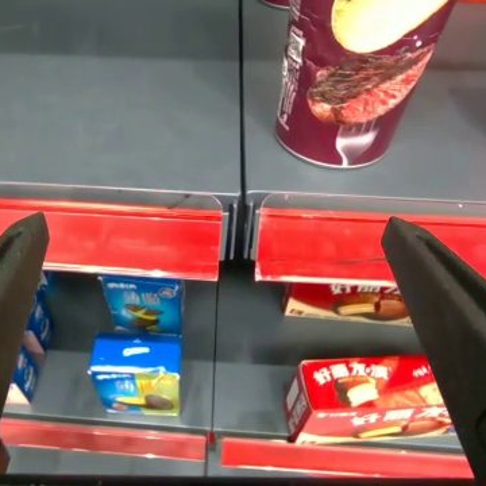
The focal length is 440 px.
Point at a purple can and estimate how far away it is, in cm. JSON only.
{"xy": [361, 41], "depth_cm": 18.6}
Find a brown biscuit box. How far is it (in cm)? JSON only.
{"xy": [338, 301], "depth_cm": 61.2}
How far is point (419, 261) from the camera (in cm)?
10.4
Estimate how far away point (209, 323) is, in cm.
63.7
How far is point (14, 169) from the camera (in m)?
0.25
